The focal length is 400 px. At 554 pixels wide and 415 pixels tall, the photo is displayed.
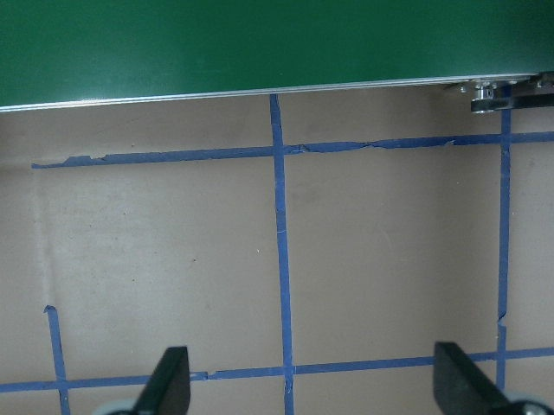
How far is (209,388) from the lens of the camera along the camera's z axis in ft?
1.471

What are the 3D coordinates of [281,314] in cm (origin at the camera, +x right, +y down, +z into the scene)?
(0.3, 11.7, 43.9)

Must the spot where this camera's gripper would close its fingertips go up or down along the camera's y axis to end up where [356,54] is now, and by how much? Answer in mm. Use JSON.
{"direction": "up", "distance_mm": 185}

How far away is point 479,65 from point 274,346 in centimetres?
34.1

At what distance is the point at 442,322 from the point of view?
0.447 metres

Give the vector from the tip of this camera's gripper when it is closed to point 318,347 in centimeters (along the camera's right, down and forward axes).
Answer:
(3.3, 9.7, 28.6)

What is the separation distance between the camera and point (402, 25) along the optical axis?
335 mm

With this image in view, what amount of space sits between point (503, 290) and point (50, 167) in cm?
50.0

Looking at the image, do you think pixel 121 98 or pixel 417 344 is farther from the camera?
pixel 417 344

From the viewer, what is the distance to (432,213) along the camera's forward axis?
0.430 metres

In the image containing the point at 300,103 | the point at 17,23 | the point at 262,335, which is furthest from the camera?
the point at 262,335

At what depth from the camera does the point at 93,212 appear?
41.8 centimetres

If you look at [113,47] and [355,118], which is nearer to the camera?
[113,47]

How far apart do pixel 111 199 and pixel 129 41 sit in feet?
0.532

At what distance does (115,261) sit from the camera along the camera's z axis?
426mm

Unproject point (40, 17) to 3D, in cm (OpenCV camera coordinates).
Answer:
(-19.5, -15.6, 32.8)

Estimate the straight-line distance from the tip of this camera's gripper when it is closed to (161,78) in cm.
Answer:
26.3

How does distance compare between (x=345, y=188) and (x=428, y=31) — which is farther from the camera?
(x=345, y=188)

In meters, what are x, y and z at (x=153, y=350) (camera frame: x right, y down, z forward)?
(-0.137, 0.157, 0.440)

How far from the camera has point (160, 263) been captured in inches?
16.84

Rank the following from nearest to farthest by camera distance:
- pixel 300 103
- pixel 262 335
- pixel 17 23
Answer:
pixel 17 23
pixel 300 103
pixel 262 335

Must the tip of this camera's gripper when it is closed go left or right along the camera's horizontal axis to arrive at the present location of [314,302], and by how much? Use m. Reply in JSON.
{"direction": "right", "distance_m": 0.027}

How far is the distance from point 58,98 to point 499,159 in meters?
0.426

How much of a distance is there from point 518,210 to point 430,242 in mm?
101

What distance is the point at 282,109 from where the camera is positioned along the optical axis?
41.0 cm

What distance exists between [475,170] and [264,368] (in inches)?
12.34

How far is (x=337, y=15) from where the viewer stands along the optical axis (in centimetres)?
33.3
